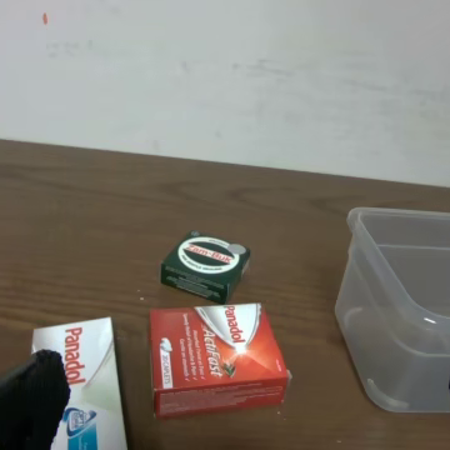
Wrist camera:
Input: distance from camera to the green box located at (205, 264)?
[A] 360 mm [B] 233 mm [C] 556 mm
Output: [A]
Input: How wide does the red box located at (219, 373) measure?
[A] 85 mm [B] 125 mm
Output: [A]
Input: What does the green box located at (205, 264) measure across?
[A] 147 mm [B] 217 mm [C] 99 mm [D] 67 mm
Output: [D]
Input: What's the z-distance of the red box located at (219, 373) from the camera?
[A] 556 mm [B] 259 mm [C] 2560 mm [D] 1194 mm
Output: [B]
Input: Guess how far the white box located at (91, 424) is from the lens.
[A] 115 mm [B] 221 mm [C] 819 mm [D] 425 mm
Output: [B]
